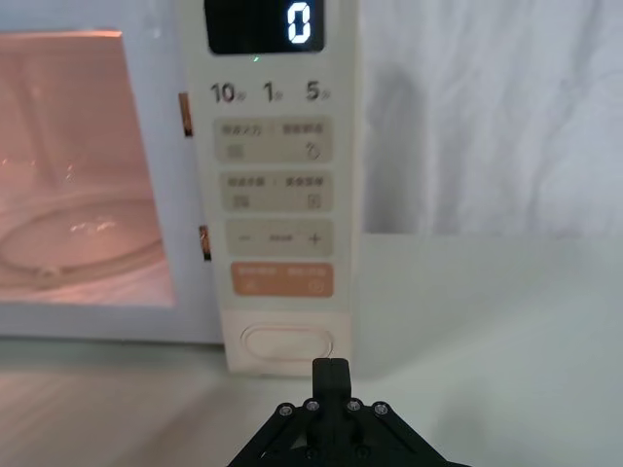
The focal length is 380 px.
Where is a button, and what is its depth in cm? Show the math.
Position in the image: (269, 342)
Edge pixels: (242, 343), (332, 343)
Size in the image = 332 - 242 = 90 px
Real size: about 5.7 cm
Distance from the camera = focal length * real size / size in the image = 380 * 5.7 / 90 = 24.1 cm
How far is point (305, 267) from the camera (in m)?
0.217
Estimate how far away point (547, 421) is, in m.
0.236
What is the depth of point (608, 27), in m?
0.441
